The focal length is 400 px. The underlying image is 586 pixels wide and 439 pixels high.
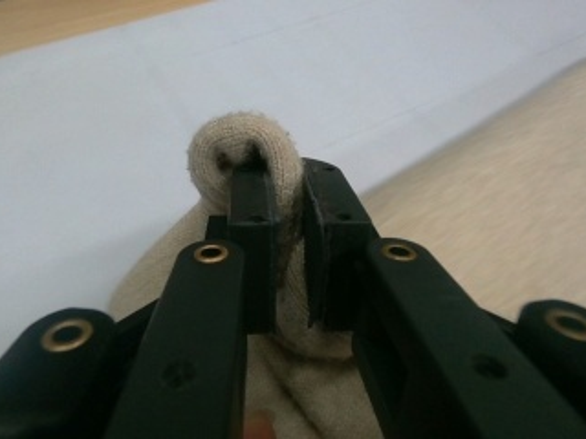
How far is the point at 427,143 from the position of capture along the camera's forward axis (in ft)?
0.733

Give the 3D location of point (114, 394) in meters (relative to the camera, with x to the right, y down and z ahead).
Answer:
(-0.029, 0.028, 0.062)

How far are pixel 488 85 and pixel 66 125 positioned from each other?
0.251 metres

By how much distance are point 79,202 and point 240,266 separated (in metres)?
0.141

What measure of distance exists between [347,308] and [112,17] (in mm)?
289

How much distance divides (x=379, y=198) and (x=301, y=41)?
13.2 centimetres

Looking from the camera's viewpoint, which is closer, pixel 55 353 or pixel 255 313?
pixel 55 353

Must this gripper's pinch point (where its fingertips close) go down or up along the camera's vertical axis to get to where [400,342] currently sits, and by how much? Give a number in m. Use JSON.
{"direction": "down", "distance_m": 0.025}

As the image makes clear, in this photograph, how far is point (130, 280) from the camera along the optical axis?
156mm

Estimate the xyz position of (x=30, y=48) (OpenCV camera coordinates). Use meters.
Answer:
(-0.167, -0.109, 0.239)

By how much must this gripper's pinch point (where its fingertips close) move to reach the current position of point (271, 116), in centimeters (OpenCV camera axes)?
(-0.8, -5.3, 11.2)

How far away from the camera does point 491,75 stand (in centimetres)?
26.3

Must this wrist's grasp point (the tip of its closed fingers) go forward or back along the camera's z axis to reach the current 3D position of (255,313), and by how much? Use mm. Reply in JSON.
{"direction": "back", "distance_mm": 21}

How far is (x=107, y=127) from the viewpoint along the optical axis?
0.209 metres

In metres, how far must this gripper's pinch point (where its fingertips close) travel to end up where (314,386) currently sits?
0.052

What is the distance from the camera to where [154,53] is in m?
0.246

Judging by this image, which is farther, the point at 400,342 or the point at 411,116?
the point at 411,116

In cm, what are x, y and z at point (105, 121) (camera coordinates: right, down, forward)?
(-10.3, -5.4, 21.1)

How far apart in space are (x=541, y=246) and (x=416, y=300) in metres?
0.152

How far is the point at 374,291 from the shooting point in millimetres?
77

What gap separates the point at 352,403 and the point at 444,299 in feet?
0.186

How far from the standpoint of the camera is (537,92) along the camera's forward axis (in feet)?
0.833

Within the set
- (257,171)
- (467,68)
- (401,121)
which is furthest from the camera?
(467,68)

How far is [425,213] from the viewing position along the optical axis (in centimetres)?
18.8

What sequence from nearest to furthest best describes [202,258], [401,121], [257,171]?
[202,258]
[257,171]
[401,121]

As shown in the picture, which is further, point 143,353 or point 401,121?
point 401,121

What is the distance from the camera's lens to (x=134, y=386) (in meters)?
0.049
